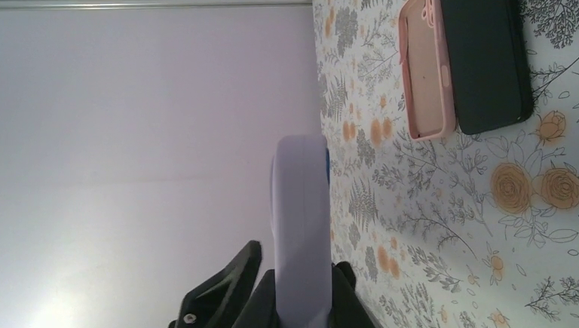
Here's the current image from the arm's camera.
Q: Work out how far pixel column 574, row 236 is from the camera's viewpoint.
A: Estimated at 190 mm.
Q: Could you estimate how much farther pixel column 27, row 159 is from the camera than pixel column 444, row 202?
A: Looks like 476 mm.
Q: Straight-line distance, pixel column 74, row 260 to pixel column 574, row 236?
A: Best guess: 977 mm.
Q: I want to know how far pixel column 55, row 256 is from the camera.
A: It's about 815 mm away.
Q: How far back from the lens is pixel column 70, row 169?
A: About 812 mm from the camera.
